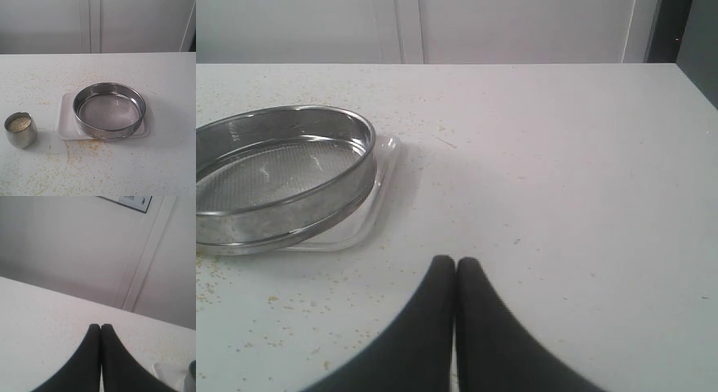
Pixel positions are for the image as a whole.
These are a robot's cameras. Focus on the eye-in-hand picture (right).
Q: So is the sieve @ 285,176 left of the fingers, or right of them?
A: Pretty sure it's left.
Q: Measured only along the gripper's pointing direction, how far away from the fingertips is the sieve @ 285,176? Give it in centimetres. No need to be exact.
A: About 32 cm, forward only.
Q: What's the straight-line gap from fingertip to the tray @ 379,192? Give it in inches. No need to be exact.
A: 12 in in a straight line.
